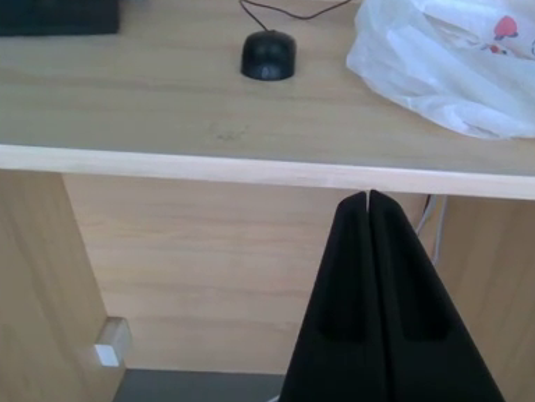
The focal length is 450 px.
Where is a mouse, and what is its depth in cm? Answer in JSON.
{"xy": [269, 48], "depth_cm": 41.6}
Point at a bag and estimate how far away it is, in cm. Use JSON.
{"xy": [525, 70], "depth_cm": 28.2}
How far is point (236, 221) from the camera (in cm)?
92.5
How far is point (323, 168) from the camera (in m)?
0.282
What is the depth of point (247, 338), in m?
1.147
